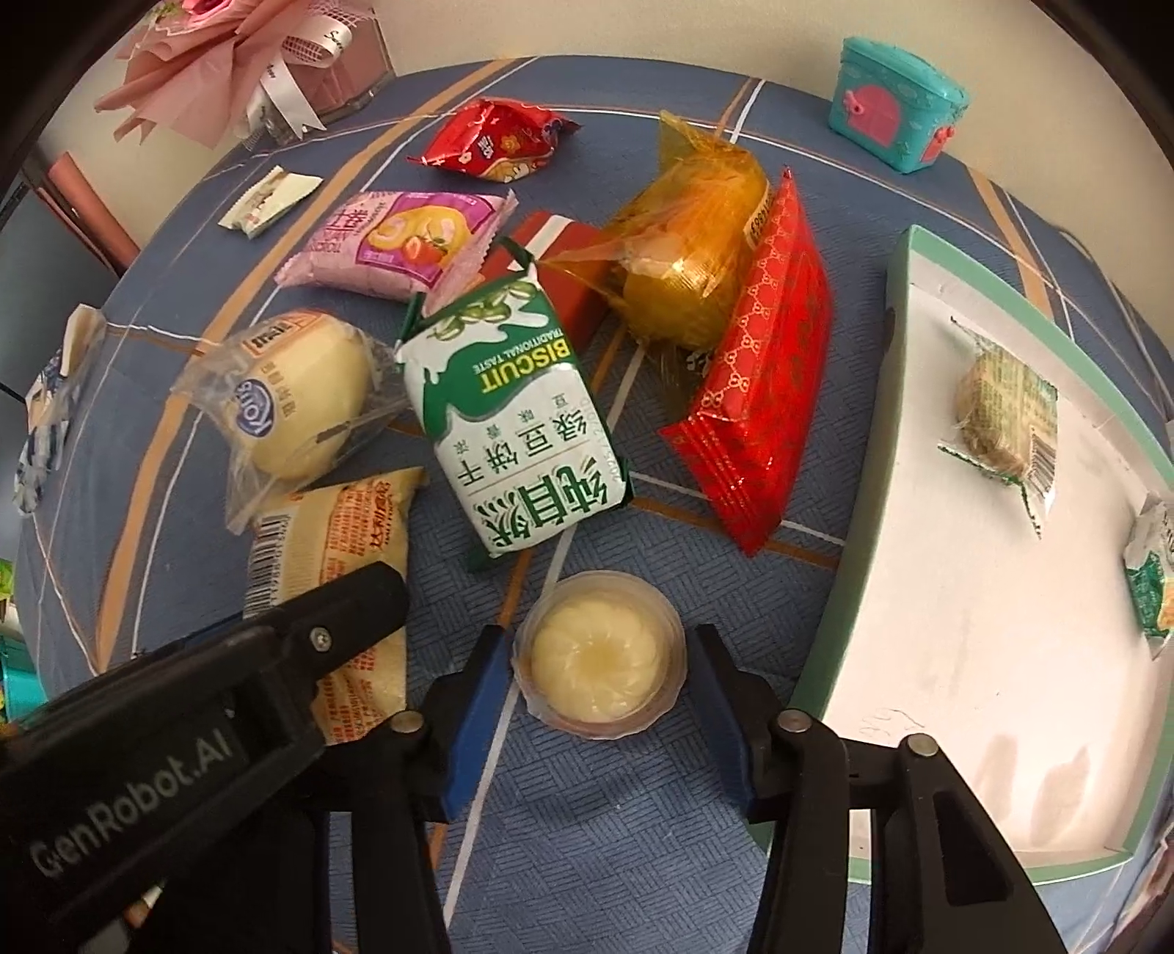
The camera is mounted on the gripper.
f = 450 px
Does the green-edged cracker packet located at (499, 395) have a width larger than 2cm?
Yes
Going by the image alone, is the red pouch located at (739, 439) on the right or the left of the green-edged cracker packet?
Right
